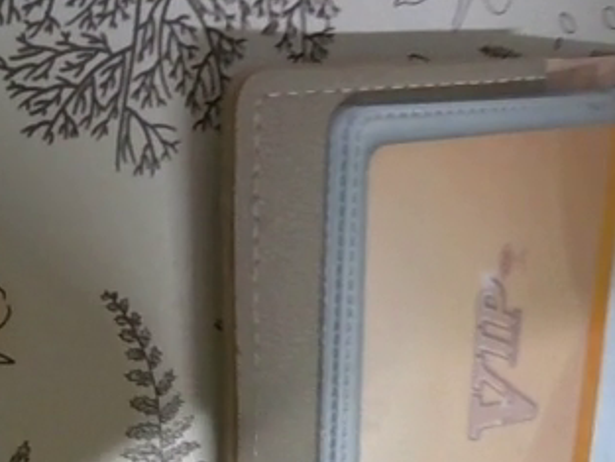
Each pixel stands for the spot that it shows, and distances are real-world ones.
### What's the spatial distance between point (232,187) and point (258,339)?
0.021 m.

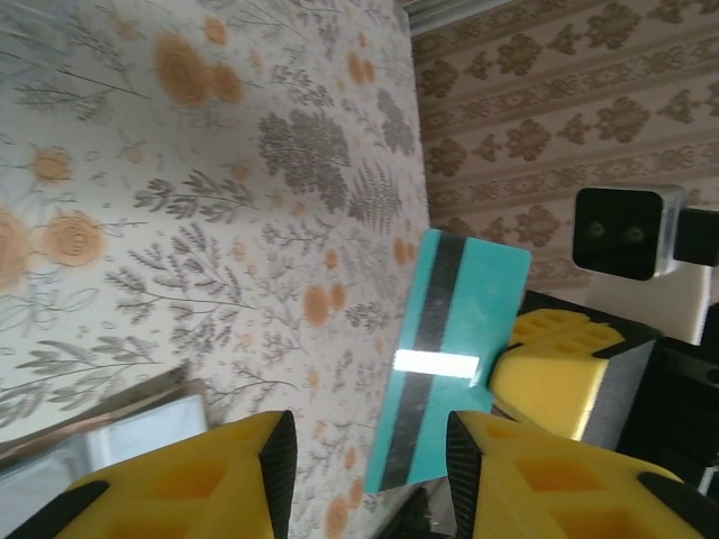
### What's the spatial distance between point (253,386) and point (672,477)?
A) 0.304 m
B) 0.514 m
A)

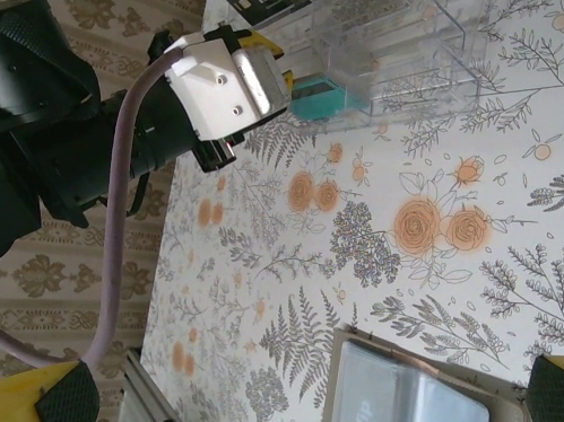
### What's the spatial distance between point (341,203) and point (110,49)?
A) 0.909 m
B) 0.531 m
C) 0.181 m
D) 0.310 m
B)

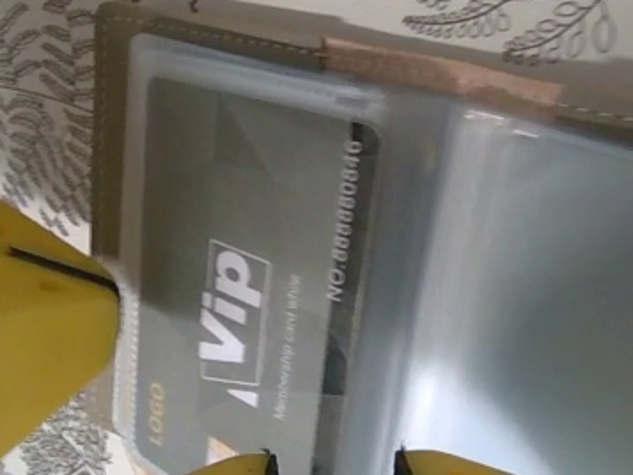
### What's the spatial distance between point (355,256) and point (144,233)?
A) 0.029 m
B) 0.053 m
B)

